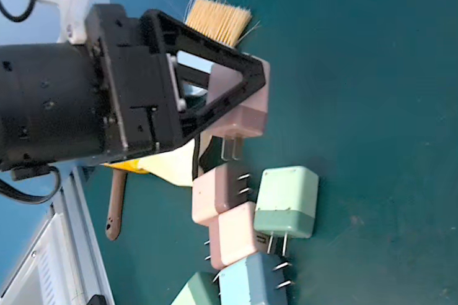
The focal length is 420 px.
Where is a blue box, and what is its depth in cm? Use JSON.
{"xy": [251, 296], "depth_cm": 29.9}
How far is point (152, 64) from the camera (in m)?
0.19
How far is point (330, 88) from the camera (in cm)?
33.4
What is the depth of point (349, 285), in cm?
28.0
